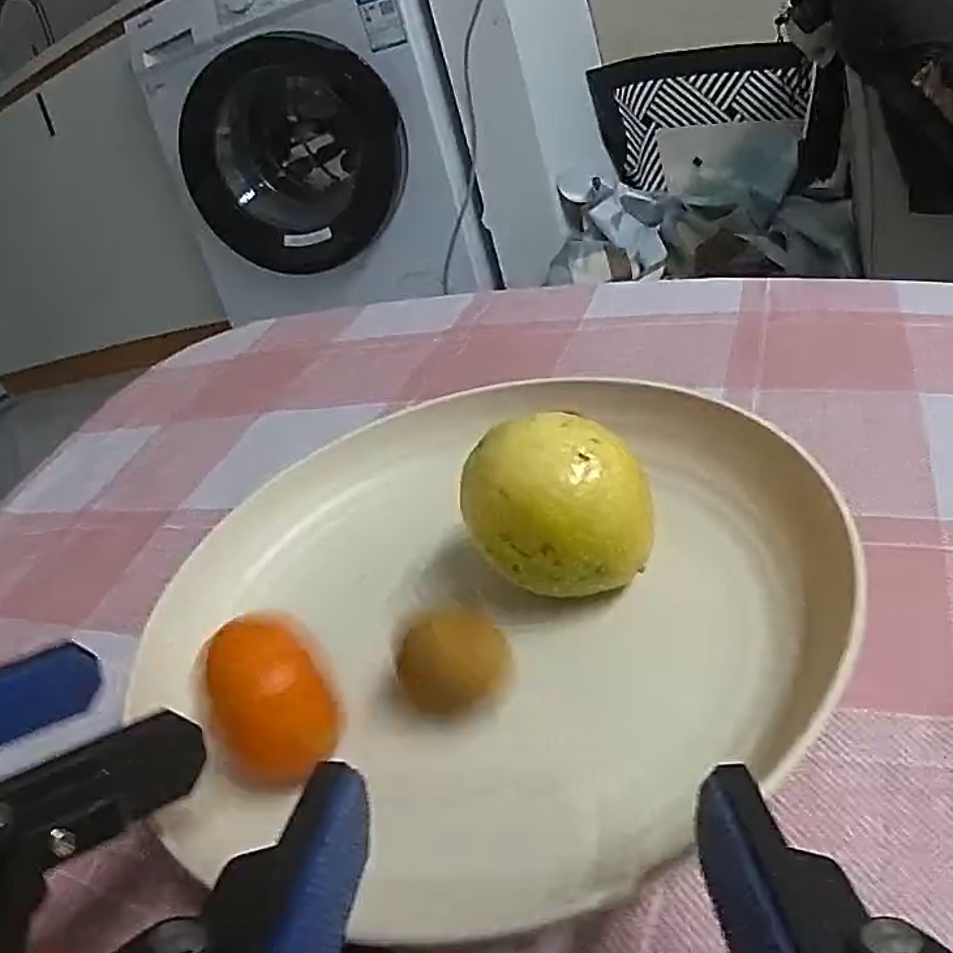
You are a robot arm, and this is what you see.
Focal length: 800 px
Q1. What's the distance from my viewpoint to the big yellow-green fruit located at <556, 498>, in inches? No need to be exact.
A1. 8

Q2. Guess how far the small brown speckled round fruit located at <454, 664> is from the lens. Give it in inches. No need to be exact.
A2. 7

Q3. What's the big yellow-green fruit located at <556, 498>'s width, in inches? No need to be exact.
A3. 2

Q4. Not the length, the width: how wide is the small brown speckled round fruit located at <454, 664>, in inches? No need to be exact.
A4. 1

